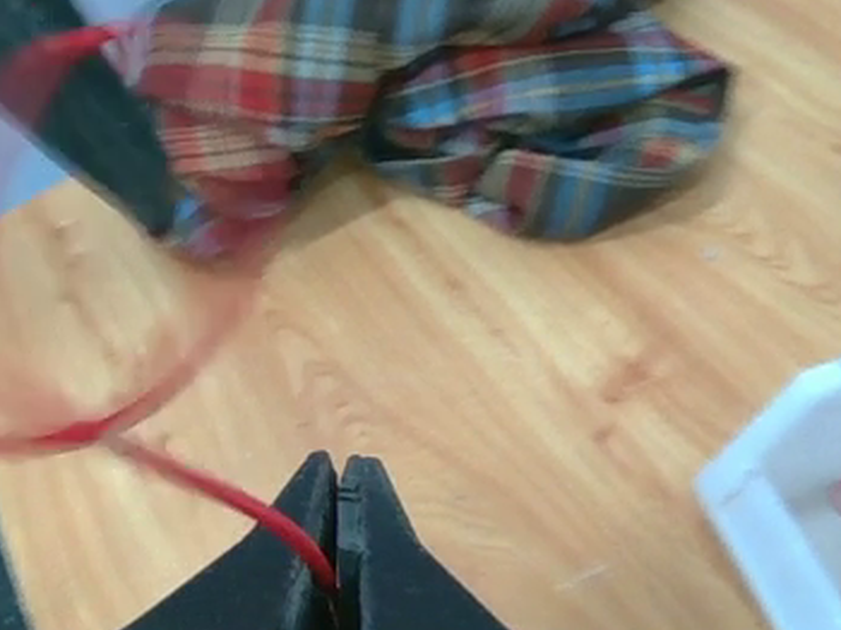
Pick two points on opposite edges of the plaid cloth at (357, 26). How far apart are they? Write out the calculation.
True size ≈ 25.9 cm
Endpoints: (145, 36), (644, 14)
Apparent size = √((644 − 145)² + (36 − 14)²) = 499 px
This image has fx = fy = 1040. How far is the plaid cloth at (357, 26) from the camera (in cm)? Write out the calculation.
Depth = focal length × true size ÷ apparent size = 1040 × 25.9 ÷ 499 = 54.0 cm
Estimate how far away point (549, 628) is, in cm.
40.6
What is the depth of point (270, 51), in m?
0.489
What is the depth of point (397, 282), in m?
0.527
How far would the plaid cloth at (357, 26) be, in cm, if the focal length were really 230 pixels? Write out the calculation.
Depth = focal length × true size ÷ apparent size = 230 × 25.9 ÷ 499 = 11.9 cm
